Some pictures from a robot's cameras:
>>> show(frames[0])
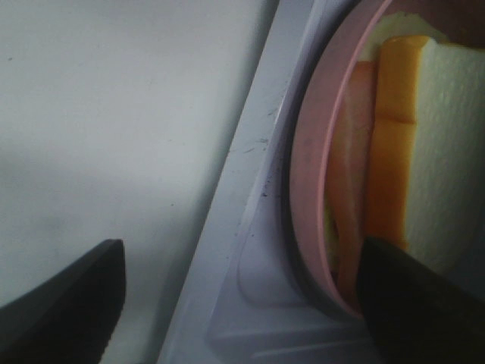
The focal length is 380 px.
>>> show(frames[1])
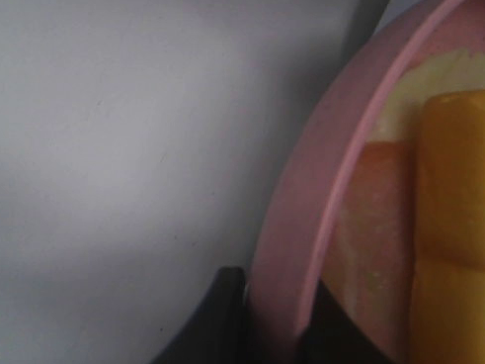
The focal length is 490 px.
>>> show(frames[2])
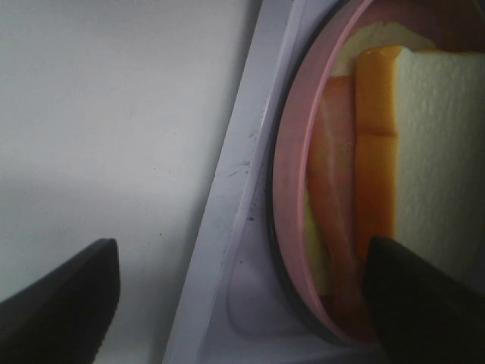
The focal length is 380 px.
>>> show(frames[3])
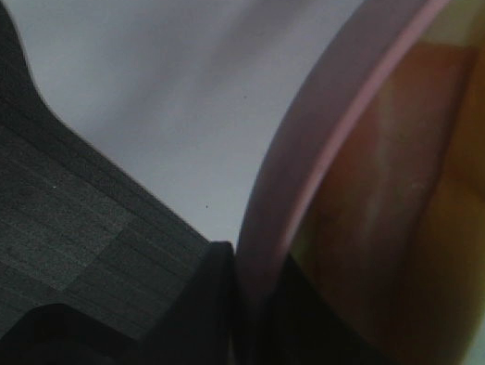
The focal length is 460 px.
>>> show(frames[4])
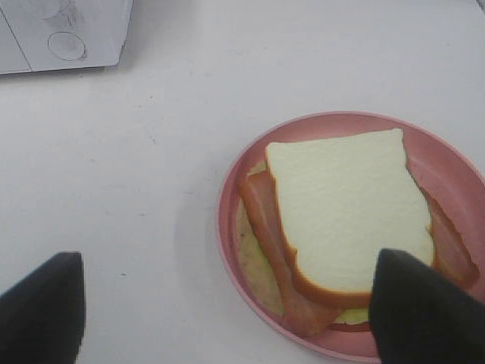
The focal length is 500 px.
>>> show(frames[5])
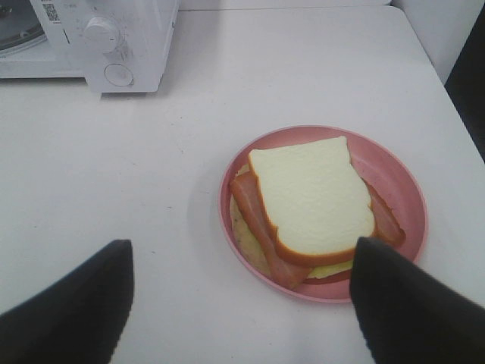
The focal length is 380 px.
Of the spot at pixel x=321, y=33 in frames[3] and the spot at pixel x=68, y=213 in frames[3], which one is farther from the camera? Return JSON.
{"result": "spot at pixel x=68, y=213 in frames[3]"}

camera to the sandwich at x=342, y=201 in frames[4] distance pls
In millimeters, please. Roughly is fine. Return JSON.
{"result_mm": 363}

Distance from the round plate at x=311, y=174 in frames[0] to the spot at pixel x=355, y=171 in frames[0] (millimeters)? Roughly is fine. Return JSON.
{"result_mm": 39}

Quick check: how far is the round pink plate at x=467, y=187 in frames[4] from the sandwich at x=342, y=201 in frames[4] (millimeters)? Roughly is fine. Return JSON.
{"result_mm": 107}

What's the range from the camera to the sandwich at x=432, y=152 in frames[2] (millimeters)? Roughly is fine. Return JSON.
{"result_mm": 200}

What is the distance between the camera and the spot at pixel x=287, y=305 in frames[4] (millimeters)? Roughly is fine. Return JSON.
{"result_mm": 345}

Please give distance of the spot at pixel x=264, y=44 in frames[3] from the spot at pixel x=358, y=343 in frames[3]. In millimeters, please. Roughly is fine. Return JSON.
{"result_mm": 187}

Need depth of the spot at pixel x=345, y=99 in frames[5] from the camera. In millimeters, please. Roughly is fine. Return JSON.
{"result_mm": 531}

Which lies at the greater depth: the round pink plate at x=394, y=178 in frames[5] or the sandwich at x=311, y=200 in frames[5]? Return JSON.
{"result": "round pink plate"}

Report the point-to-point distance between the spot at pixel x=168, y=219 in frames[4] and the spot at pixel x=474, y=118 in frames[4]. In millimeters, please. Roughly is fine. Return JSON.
{"result_mm": 293}

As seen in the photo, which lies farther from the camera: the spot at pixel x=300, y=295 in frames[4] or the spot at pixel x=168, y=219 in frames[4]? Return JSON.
{"result": "spot at pixel x=168, y=219 in frames[4]"}

